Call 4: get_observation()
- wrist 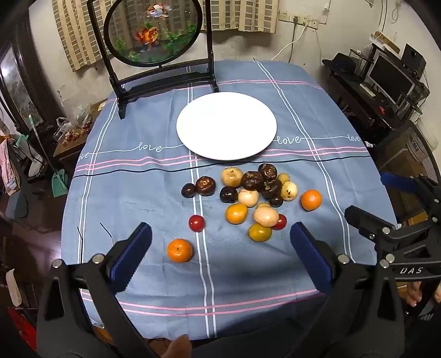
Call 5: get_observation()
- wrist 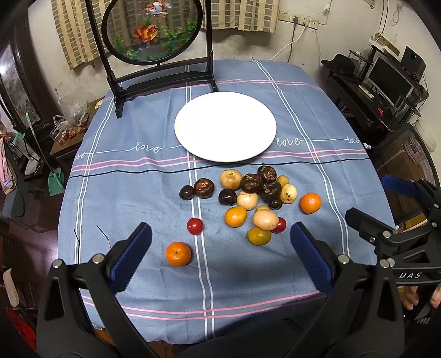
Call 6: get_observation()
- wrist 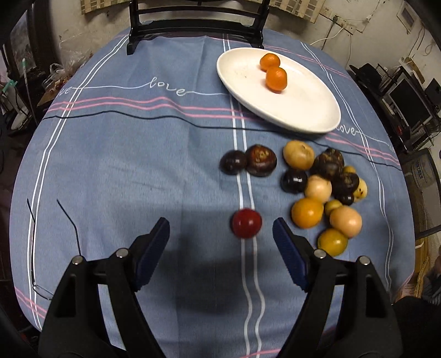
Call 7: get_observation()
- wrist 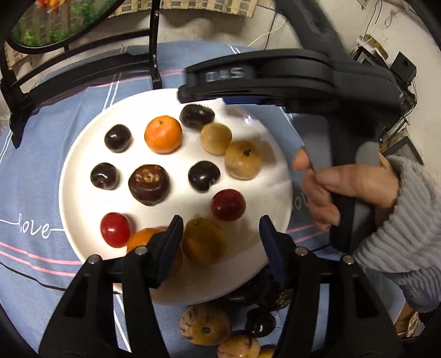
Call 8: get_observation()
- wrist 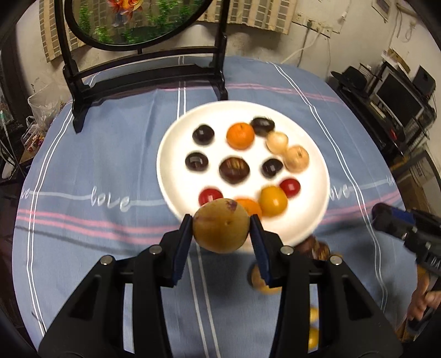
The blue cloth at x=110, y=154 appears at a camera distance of 239 millimetres.
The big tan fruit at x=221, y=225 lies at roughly 105 millimetres from the camera.
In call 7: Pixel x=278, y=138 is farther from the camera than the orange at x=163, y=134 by 74 millimetres.
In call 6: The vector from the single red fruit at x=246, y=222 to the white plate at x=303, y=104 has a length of 259 millimetres.
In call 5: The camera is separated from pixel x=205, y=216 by 326 millimetres.
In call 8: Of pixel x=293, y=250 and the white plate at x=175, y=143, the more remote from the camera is the white plate at x=175, y=143.
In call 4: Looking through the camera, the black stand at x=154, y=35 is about 353 millimetres away.
